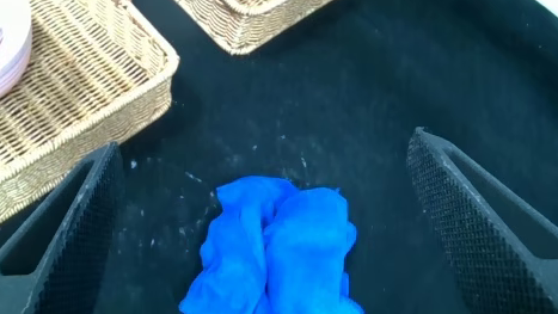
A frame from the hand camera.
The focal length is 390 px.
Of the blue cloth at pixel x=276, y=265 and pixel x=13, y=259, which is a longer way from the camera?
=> blue cloth at pixel x=276, y=265
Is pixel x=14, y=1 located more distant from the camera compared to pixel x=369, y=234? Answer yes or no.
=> No.
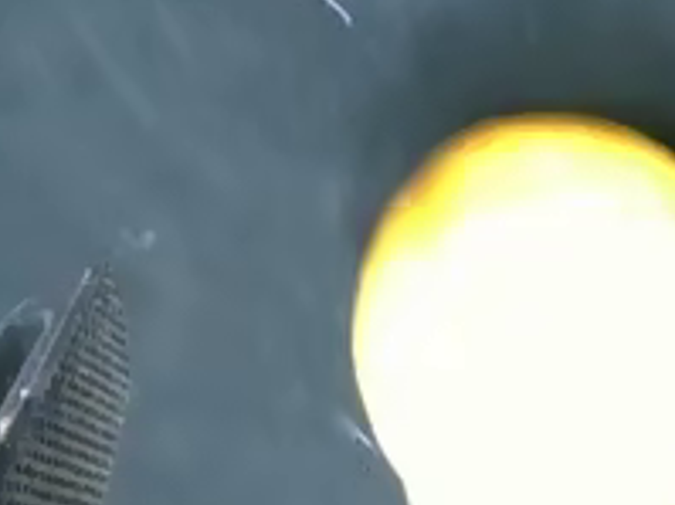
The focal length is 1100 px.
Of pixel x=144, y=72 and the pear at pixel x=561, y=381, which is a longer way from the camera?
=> pixel x=144, y=72
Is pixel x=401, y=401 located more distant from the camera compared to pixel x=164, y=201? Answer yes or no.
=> No.
